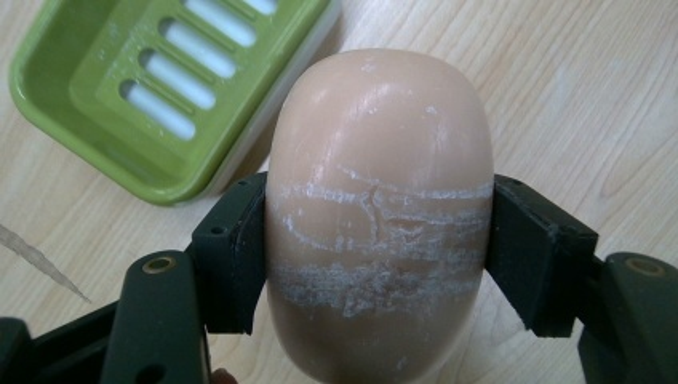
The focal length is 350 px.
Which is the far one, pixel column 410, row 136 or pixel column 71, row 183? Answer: pixel column 71, row 183
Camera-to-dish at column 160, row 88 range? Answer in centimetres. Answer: around 16 centimetres
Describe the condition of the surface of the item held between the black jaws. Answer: It is cracked and has whitish, flaky patches across it.
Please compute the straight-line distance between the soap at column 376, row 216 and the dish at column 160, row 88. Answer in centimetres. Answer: around 14 centimetres
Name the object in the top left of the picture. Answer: a green soap dish
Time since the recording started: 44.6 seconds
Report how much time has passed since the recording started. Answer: 44.6 seconds have passed since the recording started.
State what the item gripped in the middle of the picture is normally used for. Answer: washing hands or body
